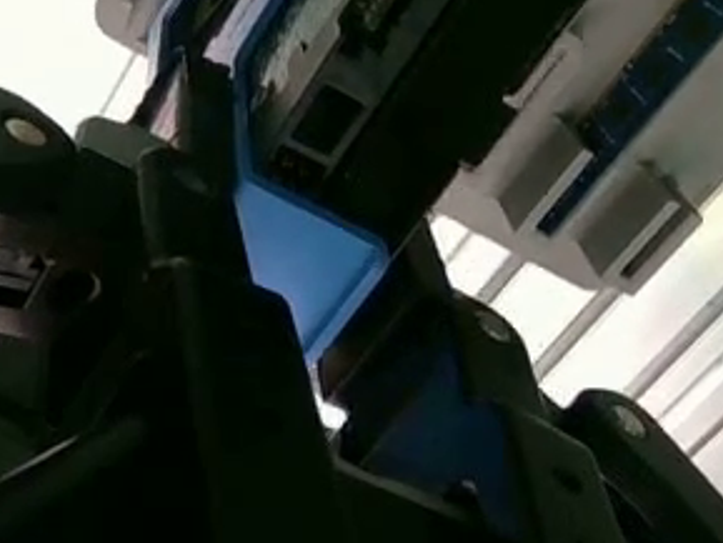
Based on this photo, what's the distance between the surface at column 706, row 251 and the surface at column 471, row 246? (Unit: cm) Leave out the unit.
8.6

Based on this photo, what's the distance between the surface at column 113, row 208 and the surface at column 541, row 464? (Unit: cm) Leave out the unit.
5.2

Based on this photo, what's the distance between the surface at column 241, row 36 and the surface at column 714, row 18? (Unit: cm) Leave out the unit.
20.2

